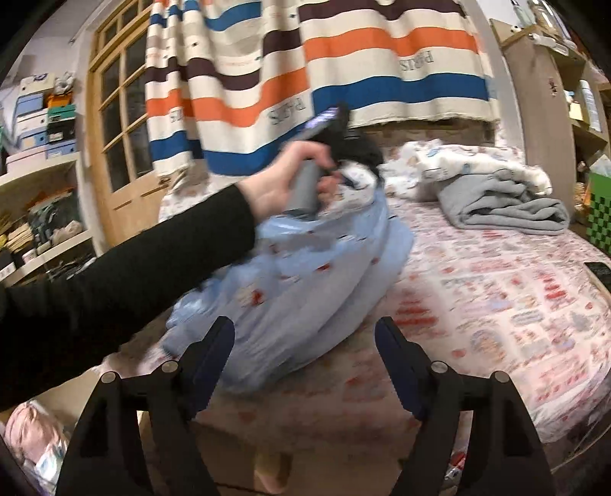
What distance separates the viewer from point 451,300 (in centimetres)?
17.9

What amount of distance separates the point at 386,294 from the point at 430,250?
118 millimetres

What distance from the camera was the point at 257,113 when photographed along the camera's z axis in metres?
0.465

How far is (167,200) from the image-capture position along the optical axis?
26.88 inches

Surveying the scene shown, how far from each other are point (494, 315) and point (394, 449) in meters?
0.140

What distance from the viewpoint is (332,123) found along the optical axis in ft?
0.821

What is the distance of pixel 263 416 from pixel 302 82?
0.636 m

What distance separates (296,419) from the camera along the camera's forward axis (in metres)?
0.115

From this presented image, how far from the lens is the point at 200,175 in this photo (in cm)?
64.7

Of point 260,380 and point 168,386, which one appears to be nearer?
point 168,386

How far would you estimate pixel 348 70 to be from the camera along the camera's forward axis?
0.392 metres

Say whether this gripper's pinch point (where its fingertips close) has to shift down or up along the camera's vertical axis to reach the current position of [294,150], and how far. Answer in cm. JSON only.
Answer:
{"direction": "up", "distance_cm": 15.8}

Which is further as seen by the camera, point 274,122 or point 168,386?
point 274,122

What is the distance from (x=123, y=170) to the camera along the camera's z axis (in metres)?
0.898

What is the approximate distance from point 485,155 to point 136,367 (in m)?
0.587

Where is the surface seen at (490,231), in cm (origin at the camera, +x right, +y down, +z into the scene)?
(29.9, -4.1, 29.3)

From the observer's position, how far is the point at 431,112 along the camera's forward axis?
1.471 ft

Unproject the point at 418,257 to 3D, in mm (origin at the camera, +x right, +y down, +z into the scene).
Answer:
(137, 1, 264)

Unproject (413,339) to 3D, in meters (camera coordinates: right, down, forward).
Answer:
(0.082, 0.063, 0.158)

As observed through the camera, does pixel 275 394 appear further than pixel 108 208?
No

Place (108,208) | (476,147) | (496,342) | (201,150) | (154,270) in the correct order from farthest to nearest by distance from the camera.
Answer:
1. (108,208)
2. (201,150)
3. (476,147)
4. (154,270)
5. (496,342)

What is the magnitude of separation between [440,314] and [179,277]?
0.749 feet

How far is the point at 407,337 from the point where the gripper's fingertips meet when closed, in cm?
8.8

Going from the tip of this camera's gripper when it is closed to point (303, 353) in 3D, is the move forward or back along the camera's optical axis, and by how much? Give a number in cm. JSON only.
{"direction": "forward", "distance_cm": 2.9}

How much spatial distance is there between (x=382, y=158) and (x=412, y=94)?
0.339m

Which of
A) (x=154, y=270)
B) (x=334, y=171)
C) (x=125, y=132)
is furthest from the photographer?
(x=125, y=132)

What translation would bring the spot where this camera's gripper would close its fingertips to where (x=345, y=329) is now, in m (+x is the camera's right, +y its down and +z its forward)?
(0.030, 0.020, 0.046)
